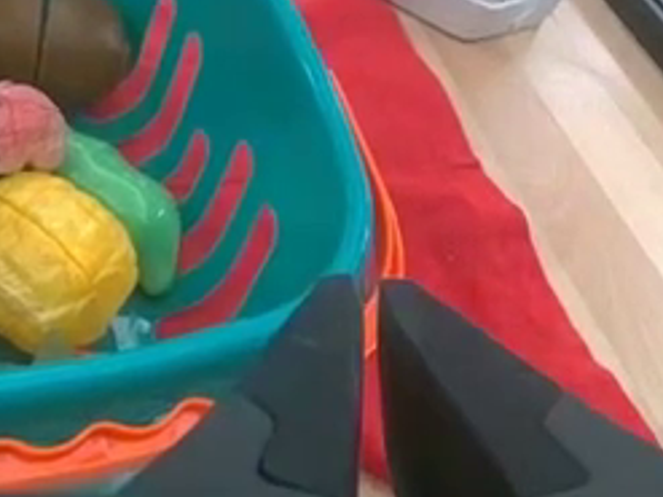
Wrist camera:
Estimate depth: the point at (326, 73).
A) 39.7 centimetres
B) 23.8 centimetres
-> B) 23.8 centimetres
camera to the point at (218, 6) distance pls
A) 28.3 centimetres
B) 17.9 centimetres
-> A) 28.3 centimetres
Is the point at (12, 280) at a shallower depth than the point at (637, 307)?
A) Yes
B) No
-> A) Yes
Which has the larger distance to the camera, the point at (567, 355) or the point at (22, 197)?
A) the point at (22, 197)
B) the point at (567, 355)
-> B) the point at (567, 355)
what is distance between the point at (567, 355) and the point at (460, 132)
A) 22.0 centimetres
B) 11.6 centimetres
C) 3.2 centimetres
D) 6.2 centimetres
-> B) 11.6 centimetres
